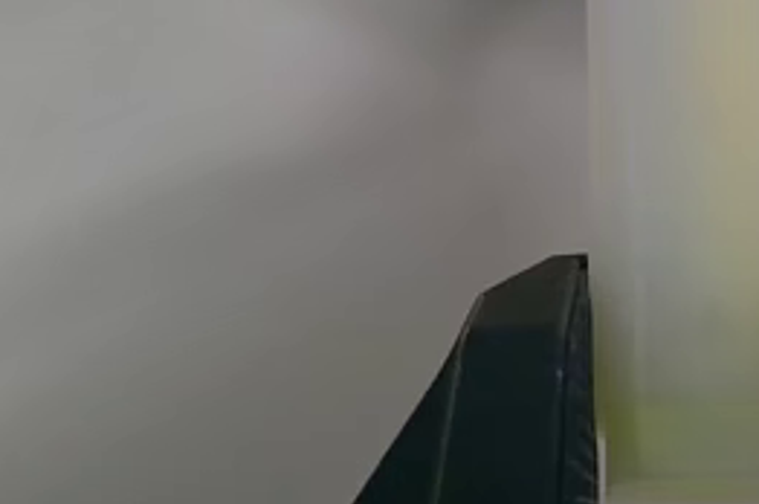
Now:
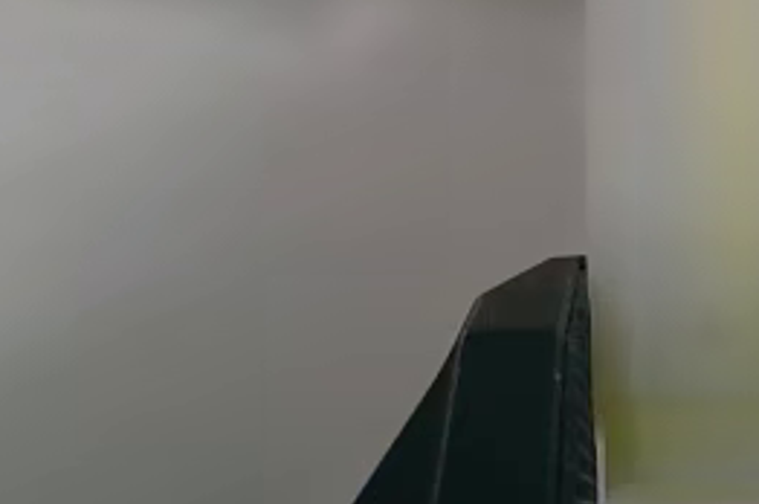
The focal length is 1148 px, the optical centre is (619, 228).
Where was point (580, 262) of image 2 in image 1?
on the gripper
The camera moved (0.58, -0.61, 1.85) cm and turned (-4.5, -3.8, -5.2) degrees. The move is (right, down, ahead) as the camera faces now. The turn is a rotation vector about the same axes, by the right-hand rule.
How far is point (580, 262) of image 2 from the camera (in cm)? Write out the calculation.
In image 1: it moves with the camera, so can't triangulate
Estimated depth ≈ 9.0 cm
